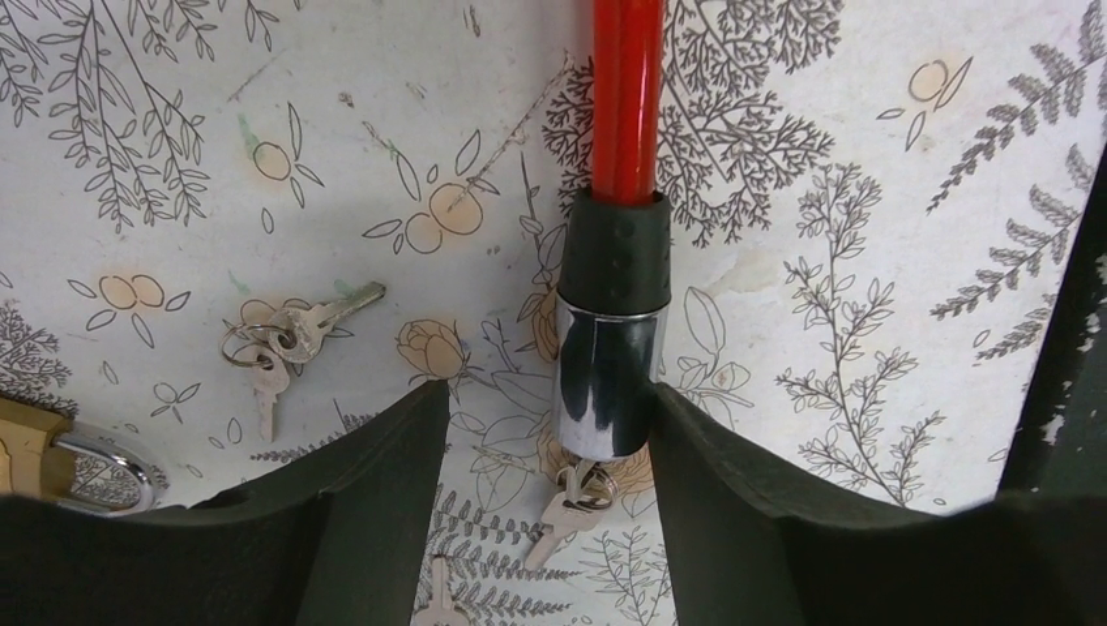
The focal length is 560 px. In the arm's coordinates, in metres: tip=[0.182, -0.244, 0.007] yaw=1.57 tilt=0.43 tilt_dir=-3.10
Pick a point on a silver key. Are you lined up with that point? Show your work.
Silver key: pixel (310, 325)
Where the gripper would land: (548, 389)
Gap right in the picture ~ -0.061 m
Gap up in the picture ~ 0.018 m
Picture right, in the arm's axes = (cos(yaw), sin(yaw)) = (cos(1.57), sin(1.57)) = (0.001, 1.000)
Picture up, in the arm's axes = (-sin(yaw), cos(yaw)) = (-1.000, 0.001)
Move = gap right * picture right + gap up * picture up = -0.061 * (0.001, 1.000) + 0.018 * (-1.000, 0.001) = (-0.018, -0.061) m
Target = tip + move = (0.182, -0.244) + (-0.018, -0.061) = (0.164, -0.305) m
Distance to move = sqrt((-0.018)**2 + (-0.061)**2) = 0.064 m
Lined up (within 0.02 m)? 0.064 >= 0.02, so no
